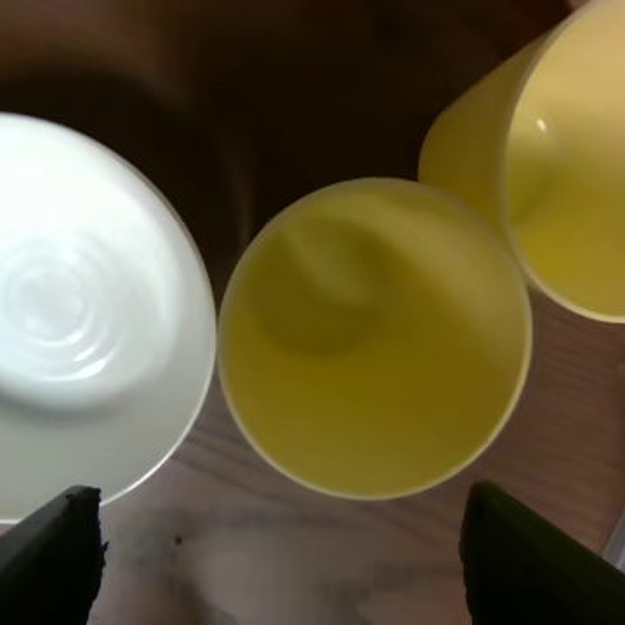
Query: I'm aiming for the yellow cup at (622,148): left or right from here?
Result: right
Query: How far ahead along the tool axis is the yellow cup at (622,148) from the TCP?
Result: about 4.4 inches
